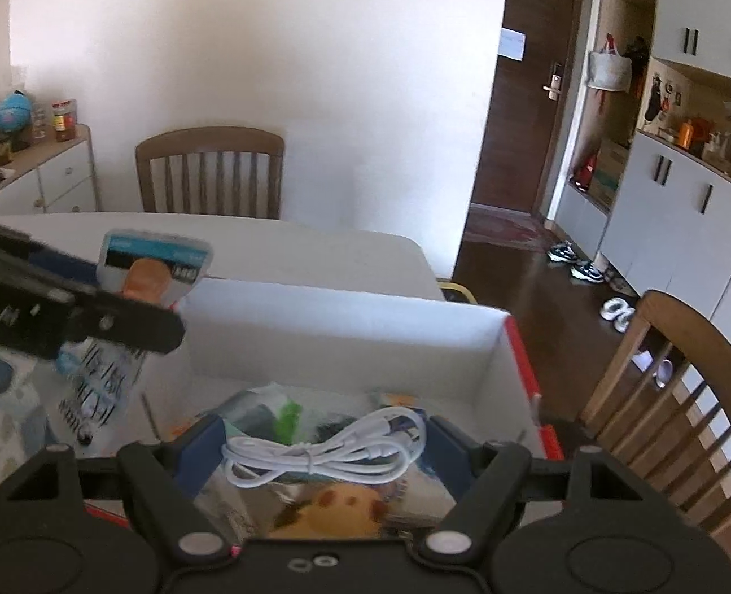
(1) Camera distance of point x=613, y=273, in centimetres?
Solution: 220.1 centimetres
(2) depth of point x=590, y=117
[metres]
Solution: 2.365 metres
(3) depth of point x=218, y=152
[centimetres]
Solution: 115.0 centimetres
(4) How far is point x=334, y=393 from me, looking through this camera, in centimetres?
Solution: 37.6 centimetres
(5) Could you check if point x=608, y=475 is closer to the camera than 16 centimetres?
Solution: yes
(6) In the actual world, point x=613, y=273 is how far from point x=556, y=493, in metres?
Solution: 2.565 metres
